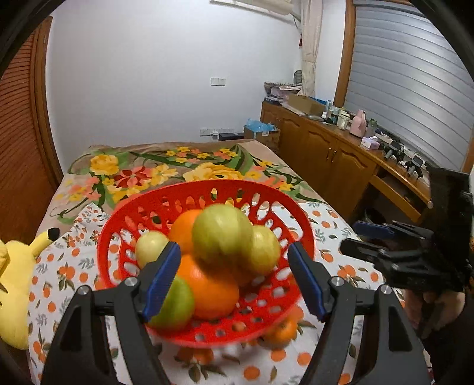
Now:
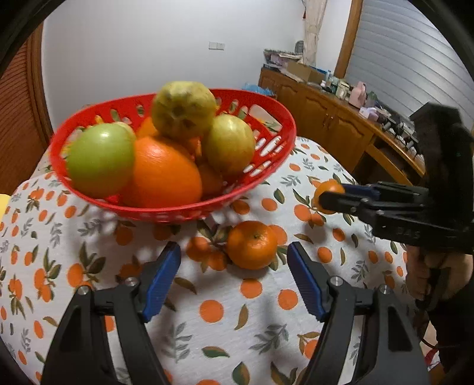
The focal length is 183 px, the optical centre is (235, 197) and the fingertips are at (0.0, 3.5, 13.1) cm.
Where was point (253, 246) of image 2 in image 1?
[280, 333]
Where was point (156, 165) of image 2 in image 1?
[208, 294]
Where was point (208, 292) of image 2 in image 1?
[248, 361]
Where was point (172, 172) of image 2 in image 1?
[221, 296]
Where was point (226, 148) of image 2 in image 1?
[258, 264]
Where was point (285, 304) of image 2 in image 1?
[302, 362]
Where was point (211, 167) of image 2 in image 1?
[242, 269]
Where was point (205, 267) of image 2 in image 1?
[244, 345]
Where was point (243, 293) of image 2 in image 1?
[272, 358]
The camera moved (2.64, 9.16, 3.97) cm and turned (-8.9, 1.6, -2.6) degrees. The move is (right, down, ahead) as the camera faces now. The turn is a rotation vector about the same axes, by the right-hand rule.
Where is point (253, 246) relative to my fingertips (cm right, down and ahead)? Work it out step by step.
Same point in image 1: (280, 333)
Lens distortion: too large to triangulate
Depth ≈ 14.4 cm
Right of the camera ≈ 1.5 cm
Down from the camera ≈ 4.0 cm
From the fingertips = (right, down, depth) − fingertips = (1.5, 4.0, 14.4) − (0.0, 3.5, 13.1) = (1.5, 0.5, 1.3) cm
If I closed now, would that point be between the fingertips? maybe
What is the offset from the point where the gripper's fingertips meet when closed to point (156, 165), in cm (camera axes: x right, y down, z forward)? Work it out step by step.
Same point in image 1: (208, 294)
Lens distortion: too large to triangulate
Depth ≈ 13.1 cm
Right of the camera ≈ -6.1 cm
Down from the camera ≈ -2.5 cm
From the fingertips = (right, down, depth) − fingertips = (-6.1, -2.5, 13.1) − (0.0, 3.5, 13.1) = (-6.1, -6.0, 0.0) cm
If I closed now, would that point be between the fingertips? no
